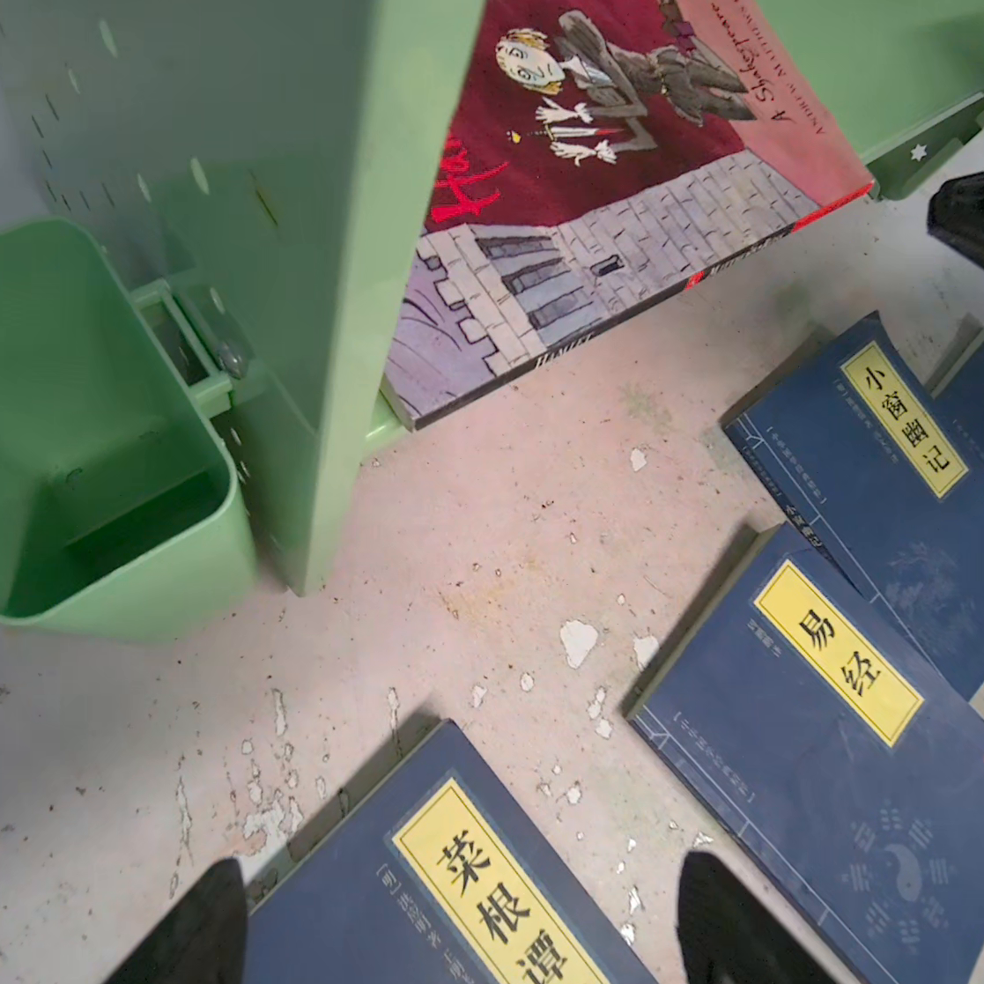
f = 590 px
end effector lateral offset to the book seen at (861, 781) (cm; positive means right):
19.2
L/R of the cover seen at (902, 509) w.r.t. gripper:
right
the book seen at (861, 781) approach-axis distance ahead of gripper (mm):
138
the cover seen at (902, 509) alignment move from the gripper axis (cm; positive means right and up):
[25.6, -5.0]
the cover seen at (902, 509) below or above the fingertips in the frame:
above
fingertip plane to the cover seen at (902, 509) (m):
0.245
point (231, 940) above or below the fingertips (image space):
below
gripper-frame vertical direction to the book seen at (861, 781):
down
